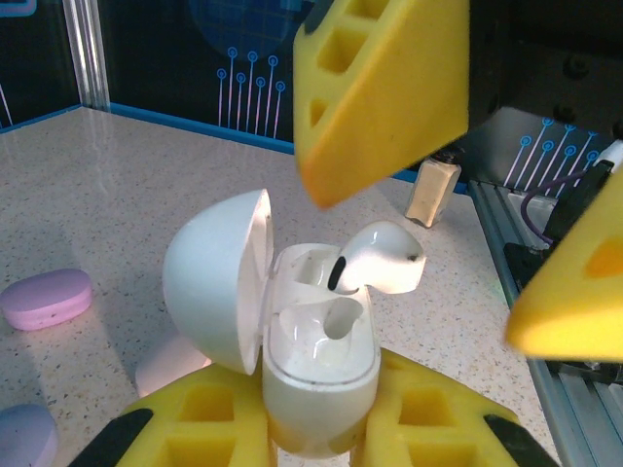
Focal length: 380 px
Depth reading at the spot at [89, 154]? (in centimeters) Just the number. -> 53.3
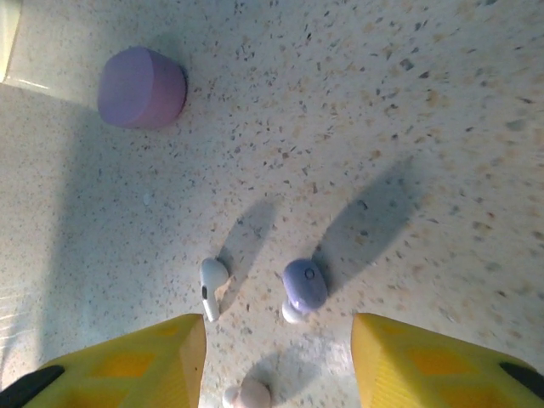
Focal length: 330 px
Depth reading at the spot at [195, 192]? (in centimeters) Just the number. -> 18.5
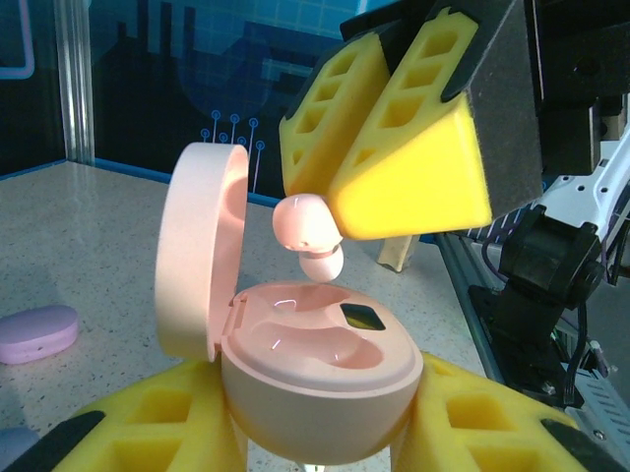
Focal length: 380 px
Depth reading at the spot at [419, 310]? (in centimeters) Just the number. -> 47.2
